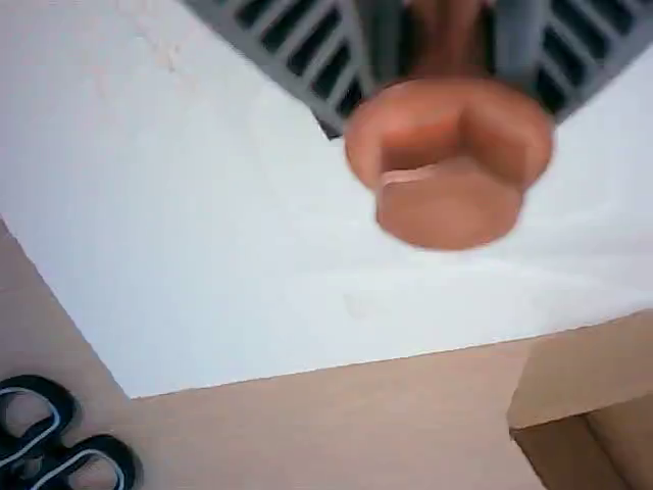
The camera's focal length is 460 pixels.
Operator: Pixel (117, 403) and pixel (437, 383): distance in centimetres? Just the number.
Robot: 16.7
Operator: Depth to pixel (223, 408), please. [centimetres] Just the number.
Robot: 25.3
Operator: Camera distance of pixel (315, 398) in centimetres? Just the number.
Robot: 25.2
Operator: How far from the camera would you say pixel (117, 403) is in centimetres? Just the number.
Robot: 24.5
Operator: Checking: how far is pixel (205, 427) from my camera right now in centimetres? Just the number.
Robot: 24.9
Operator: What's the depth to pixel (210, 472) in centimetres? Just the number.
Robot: 23.8
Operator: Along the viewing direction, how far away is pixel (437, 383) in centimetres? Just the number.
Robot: 23.5
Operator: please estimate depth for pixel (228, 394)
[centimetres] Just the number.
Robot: 25.5
